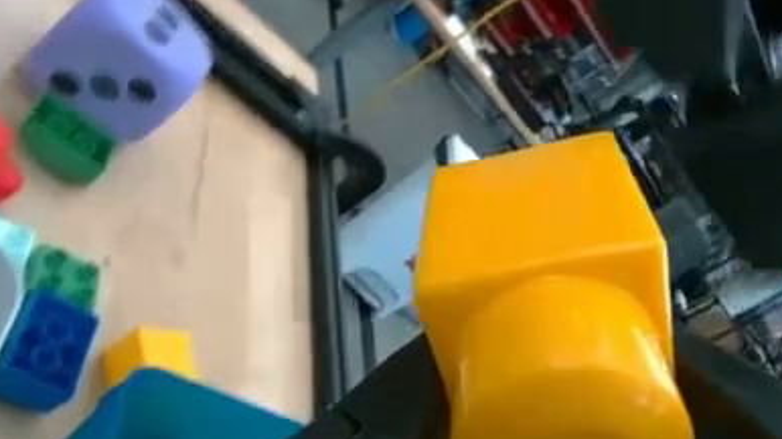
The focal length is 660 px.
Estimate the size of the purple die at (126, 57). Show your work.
Actual size ≈ 9.7 cm
Opposite edges: (77, 107), (180, 4)
Apparent size = √((180 - 77)² + (107 - 4)²) = 146 px
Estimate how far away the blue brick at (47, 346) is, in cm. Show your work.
Actual size ≈ 5.2 cm
Opposite edges: (22, 405), (68, 301)
Apparent size = √((68 - 22)² + (405 - 301)²) = 114 px
Distance = focal length × actual size / apparent size = 660 × 5.2 / 114 = 30.1 cm
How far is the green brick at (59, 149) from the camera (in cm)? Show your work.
Actual size ≈ 3.8 cm
Opposite edges: (45, 168), (84, 119)
Apparent size = √((84 - 45)² + (168 - 119)²) = 63 px
Distance = focal length × actual size / apparent size = 660 × 3.8 / 63 = 39.8 cm
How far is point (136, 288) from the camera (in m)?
0.39
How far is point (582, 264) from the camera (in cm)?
8.2
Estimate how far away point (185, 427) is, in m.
0.32
